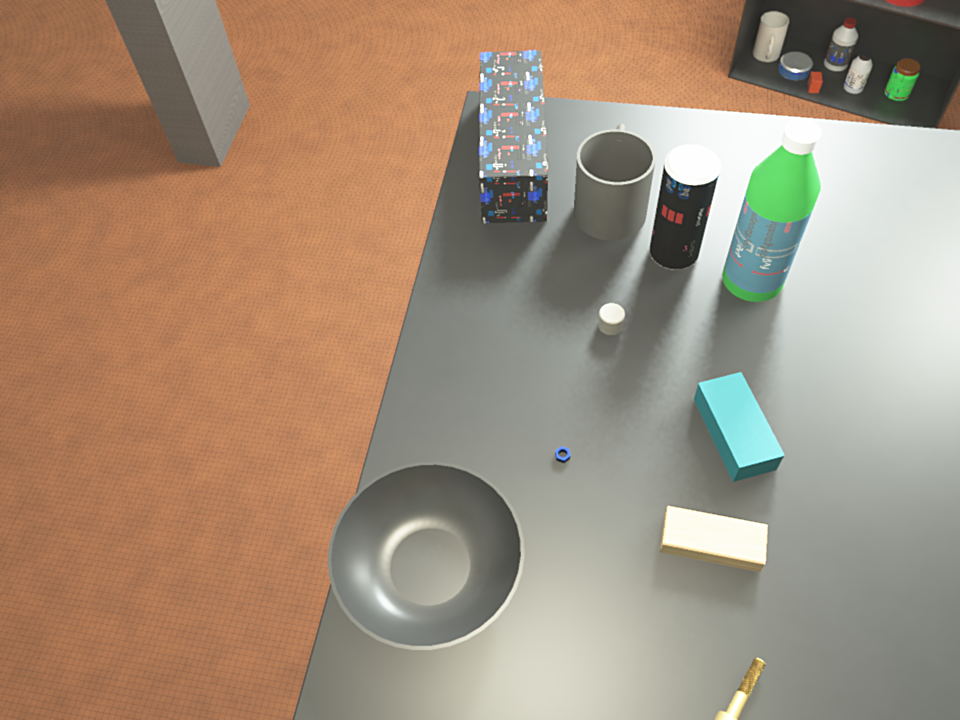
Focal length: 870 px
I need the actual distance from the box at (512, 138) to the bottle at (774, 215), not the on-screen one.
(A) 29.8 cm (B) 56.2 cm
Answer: A
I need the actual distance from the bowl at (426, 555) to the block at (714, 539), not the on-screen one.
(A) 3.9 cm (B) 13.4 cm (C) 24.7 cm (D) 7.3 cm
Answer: C
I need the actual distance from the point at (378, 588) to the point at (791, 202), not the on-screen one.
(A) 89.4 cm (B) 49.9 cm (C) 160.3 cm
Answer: B
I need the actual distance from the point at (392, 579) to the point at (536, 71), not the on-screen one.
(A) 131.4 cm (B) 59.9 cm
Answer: B
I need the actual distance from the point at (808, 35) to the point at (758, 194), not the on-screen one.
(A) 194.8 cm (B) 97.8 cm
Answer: A
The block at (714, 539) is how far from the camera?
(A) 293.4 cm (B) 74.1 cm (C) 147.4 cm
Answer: B
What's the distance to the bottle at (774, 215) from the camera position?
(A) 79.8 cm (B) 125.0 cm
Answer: A
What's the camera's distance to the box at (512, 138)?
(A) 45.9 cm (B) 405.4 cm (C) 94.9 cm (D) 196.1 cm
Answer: C
